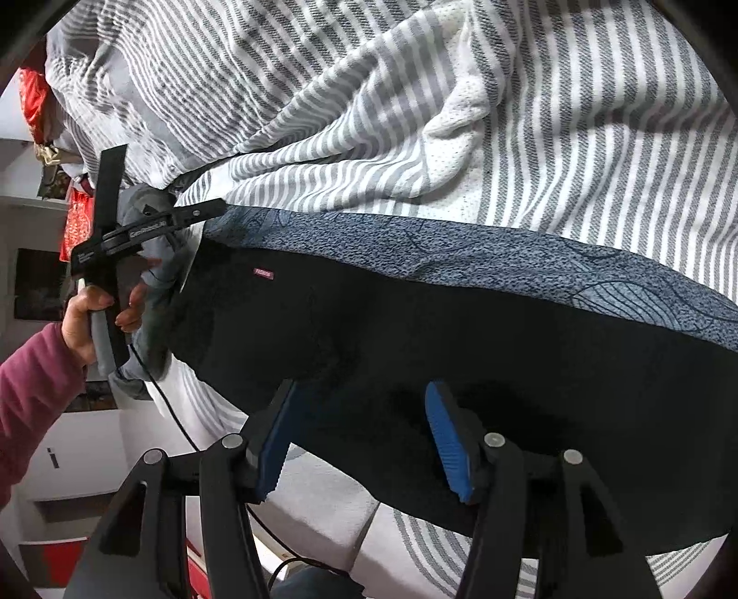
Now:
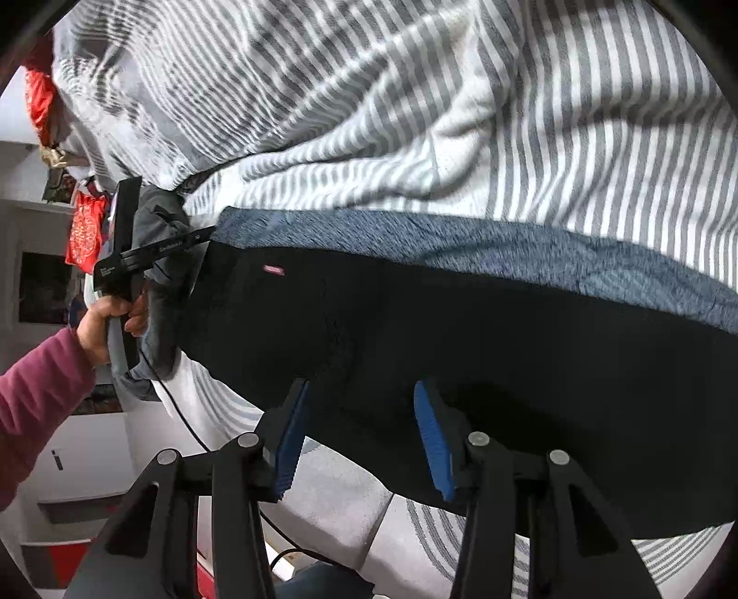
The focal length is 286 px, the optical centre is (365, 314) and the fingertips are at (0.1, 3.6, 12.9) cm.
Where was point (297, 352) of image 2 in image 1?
[285, 357]
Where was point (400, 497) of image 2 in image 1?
[385, 506]
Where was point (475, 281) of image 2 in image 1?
[466, 292]
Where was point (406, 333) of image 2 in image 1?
[394, 342]
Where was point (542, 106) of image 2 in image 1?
[539, 107]
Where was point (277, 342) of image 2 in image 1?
[266, 346]
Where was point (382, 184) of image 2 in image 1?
[371, 186]
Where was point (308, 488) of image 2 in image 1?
[296, 492]
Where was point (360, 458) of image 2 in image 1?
[347, 465]
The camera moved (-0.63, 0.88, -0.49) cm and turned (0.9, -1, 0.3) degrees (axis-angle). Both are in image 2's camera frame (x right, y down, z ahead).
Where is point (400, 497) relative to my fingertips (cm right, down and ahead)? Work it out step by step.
Same point in image 1: (385, 506)
Lens distortion: too large to triangulate
Estimated depth ≈ 20.0 cm
Right of the camera ≈ 2.8 cm
Down from the camera ≈ 15.2 cm
From the fingertips = (right, down, depth) - fingertips = (2.8, 15.2, 20.0) - (0.1, 3.6, 12.9) = (2.7, 11.6, 7.1) cm
Between the fingers? no
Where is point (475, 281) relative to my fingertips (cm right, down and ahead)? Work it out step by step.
Same point in image 1: (466, 292)
Lens distortion: too large to triangulate
Estimated depth ≈ 17.0 cm
Right of the camera ≈ 6.9 cm
Down from the camera ≈ -2.1 cm
From the fingertips = (right, down, depth) - fingertips = (6.9, -2.1, 17.0) - (0.1, 3.6, 12.9) = (6.8, -5.7, 4.1) cm
Between the fingers? no
